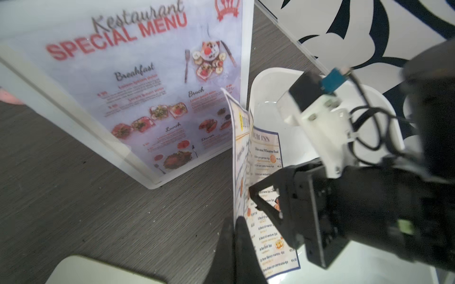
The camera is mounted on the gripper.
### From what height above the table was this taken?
27.2 cm

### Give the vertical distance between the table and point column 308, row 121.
14.9 cm

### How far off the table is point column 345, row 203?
15.9 cm

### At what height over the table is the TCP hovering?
16.6 cm

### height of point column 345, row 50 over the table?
2.0 cm

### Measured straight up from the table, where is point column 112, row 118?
13.7 cm

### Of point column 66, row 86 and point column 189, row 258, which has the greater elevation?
point column 66, row 86

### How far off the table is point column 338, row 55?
0.0 cm

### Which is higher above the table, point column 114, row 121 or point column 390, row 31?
point column 114, row 121

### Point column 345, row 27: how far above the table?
5.2 cm

